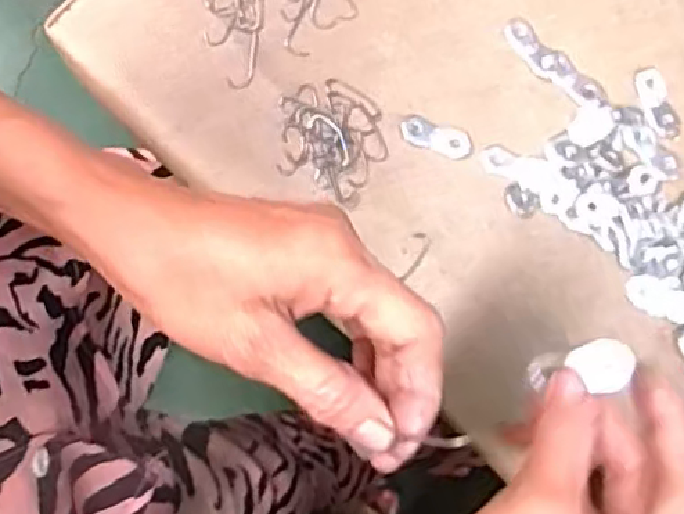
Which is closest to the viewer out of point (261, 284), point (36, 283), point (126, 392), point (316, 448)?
point (261, 284)

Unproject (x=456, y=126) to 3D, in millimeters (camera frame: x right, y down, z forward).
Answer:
(61, -73, 453)

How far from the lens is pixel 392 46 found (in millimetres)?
452

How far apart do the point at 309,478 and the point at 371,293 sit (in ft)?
2.070

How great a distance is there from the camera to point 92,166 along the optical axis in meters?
0.268

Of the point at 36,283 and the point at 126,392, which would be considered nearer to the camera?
the point at 36,283

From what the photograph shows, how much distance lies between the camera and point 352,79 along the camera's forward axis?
1.463 ft

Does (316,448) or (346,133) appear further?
(316,448)

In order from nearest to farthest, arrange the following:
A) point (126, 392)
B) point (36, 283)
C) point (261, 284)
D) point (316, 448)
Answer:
point (261, 284) < point (36, 283) < point (126, 392) < point (316, 448)

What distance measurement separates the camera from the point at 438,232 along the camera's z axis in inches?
17.64

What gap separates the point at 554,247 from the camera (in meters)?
0.461

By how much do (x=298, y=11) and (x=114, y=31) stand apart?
4.13 inches

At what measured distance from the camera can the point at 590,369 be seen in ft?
1.076

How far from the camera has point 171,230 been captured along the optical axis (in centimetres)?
25.7

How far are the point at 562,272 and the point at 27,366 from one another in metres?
0.287

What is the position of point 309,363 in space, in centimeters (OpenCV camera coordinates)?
(-1.2, 3.3, 26.4)

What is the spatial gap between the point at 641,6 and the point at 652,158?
9.0 cm

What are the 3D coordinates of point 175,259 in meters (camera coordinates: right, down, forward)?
(-0.054, 0.001, 0.256)

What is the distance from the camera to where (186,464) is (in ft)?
2.124

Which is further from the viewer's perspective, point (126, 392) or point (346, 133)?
point (126, 392)

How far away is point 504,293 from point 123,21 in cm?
25.4

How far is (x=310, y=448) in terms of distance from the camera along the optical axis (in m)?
0.903

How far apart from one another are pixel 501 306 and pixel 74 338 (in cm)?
24.8
